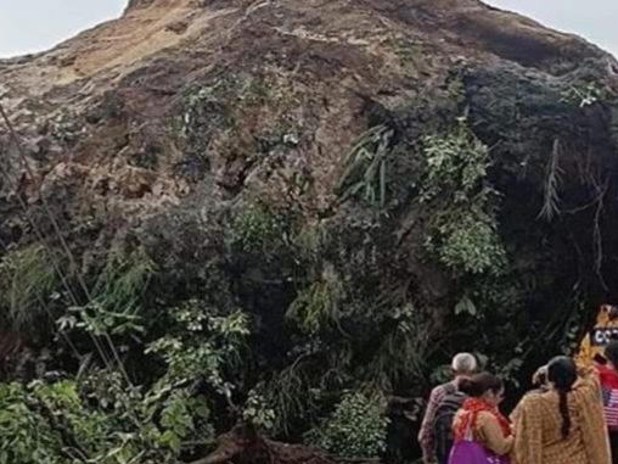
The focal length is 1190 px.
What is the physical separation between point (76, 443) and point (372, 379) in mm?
3870

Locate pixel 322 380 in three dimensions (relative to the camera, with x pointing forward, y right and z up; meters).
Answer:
(12.85, 0.15, -1.60)

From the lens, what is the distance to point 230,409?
1252 cm

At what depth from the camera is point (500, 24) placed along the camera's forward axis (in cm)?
1548

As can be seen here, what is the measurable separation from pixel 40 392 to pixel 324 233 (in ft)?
13.3

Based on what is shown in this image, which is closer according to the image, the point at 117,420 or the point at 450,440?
the point at 450,440

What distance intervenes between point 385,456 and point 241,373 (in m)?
1.77

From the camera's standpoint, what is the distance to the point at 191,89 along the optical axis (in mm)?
14145

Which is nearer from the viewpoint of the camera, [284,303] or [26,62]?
[284,303]

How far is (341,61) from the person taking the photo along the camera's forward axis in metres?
14.4

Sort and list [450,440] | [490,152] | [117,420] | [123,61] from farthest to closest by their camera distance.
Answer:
[123,61] → [490,152] → [117,420] → [450,440]

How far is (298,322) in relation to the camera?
1268cm

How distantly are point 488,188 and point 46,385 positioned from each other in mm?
5263

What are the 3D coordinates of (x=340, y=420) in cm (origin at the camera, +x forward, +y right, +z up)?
(1243, 32, -197)

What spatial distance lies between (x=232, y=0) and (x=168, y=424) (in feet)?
26.7

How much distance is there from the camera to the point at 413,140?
44.3ft

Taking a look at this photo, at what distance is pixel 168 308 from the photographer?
12773 millimetres

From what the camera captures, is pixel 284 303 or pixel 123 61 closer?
pixel 284 303

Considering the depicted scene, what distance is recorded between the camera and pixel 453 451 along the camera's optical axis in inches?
282

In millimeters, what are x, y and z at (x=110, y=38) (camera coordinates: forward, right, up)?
(18221, -3039, 2954)

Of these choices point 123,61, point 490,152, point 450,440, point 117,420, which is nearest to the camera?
point 450,440

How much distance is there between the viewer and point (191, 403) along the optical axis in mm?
11750

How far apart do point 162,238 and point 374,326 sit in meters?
2.49
